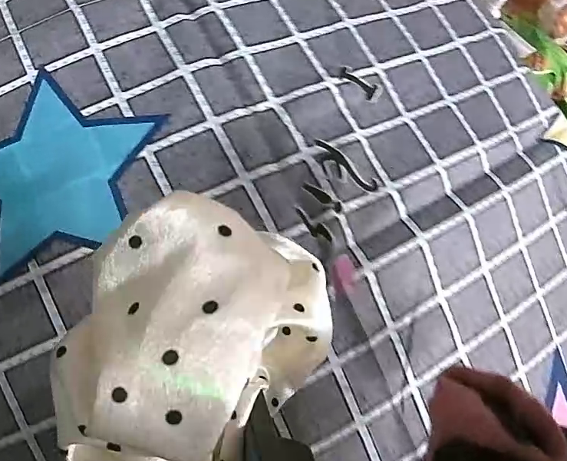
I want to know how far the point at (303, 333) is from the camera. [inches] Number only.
4.0

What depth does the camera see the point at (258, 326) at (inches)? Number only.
3.5

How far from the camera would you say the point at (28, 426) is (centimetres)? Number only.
20.8

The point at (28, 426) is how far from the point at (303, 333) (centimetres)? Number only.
19.1

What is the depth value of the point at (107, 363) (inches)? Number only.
3.2

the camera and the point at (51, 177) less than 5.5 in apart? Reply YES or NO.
NO.

